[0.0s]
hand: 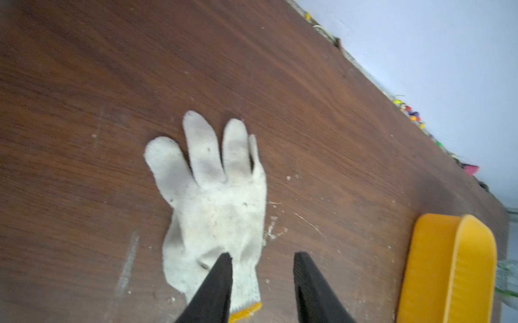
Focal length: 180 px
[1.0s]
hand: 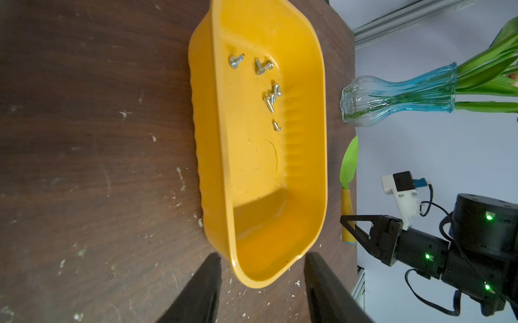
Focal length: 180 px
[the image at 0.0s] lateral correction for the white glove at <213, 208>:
Left.
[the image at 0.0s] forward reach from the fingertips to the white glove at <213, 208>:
8.1 cm.
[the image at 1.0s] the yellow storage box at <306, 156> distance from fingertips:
18.2 cm.
